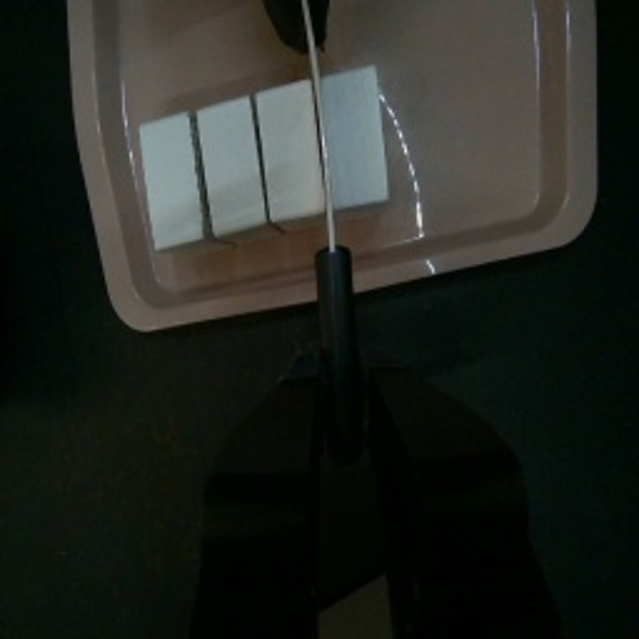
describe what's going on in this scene a gripper is holding a knife-like tool over a shallow pinkish tray on a dark surface. a white block in the tray is split into slices, and the blade is lined up over it. the lighting is quite dim.
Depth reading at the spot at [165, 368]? The spot at [165, 368] sits about 20.0 cm away.
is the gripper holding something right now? yes, it's holding something with a dark handle and a thin blade.
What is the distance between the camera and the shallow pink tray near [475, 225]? Maybe 17.9 cm.
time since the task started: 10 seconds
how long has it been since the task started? it's been 10 seconds since the task started.
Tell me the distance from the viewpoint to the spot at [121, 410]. The camera is 20.2 cm from the spot at [121, 410].
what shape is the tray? it looks like a rectangle with rounded corners.
